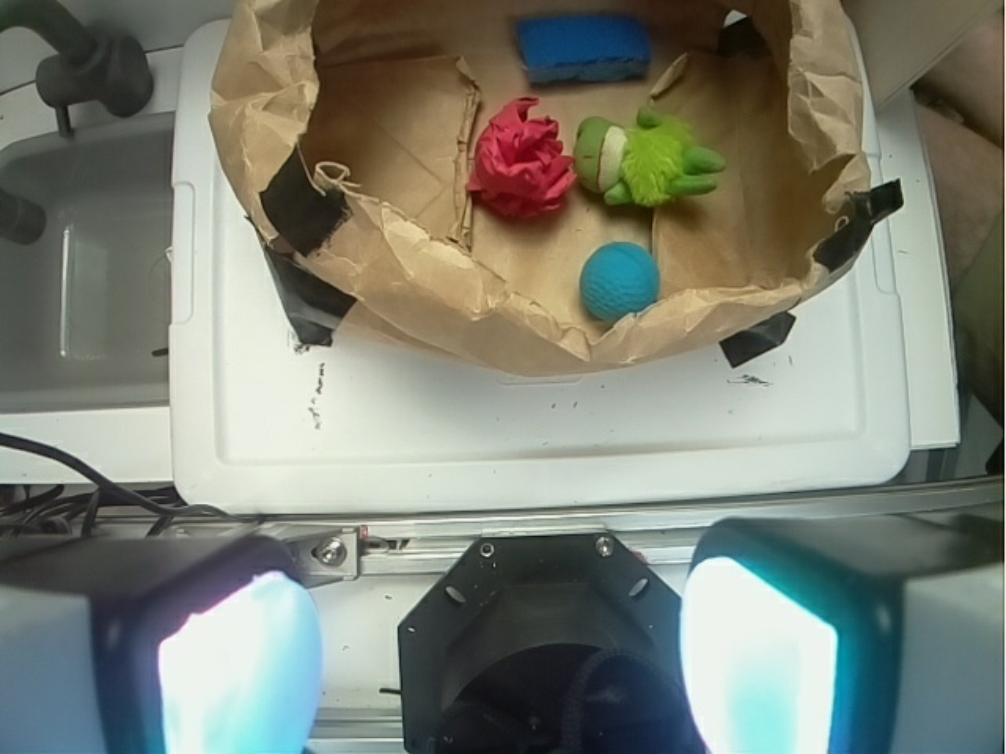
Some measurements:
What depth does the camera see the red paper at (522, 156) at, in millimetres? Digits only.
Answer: 245
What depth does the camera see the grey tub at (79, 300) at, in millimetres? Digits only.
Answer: 367
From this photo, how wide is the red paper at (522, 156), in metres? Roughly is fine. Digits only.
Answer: 0.05
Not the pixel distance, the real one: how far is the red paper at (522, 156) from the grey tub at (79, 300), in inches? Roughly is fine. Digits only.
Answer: 14
